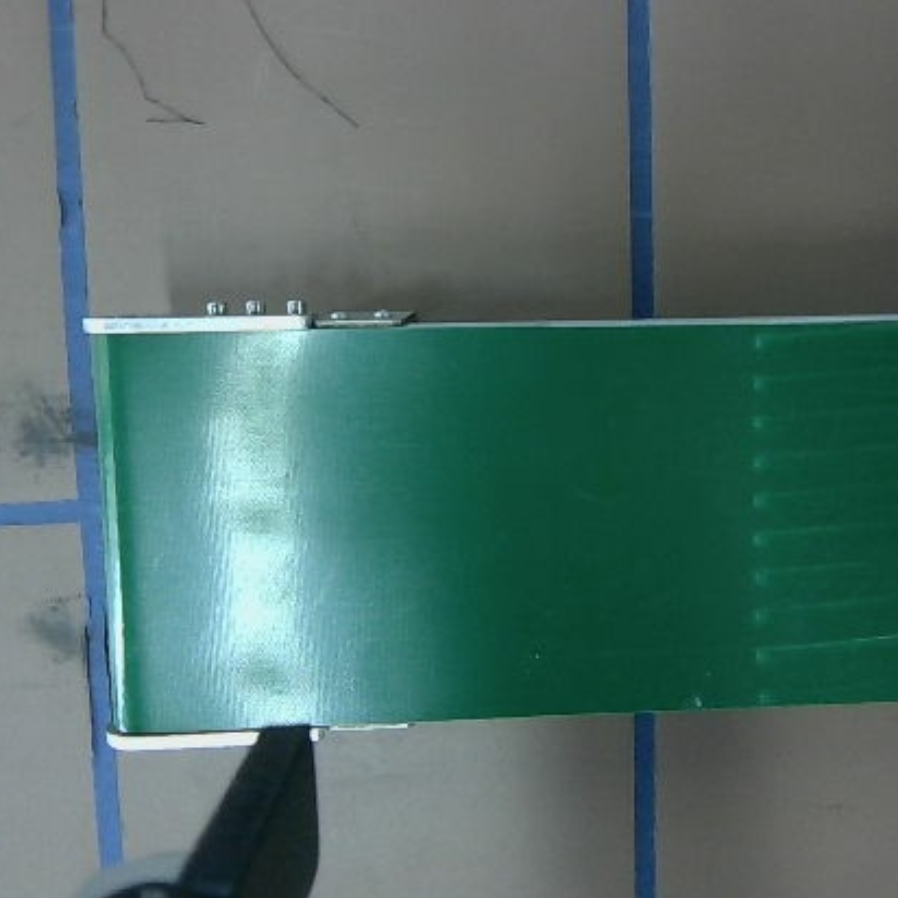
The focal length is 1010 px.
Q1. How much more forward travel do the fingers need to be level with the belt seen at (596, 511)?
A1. 0.219 m

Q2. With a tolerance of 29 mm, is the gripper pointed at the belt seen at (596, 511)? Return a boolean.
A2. True

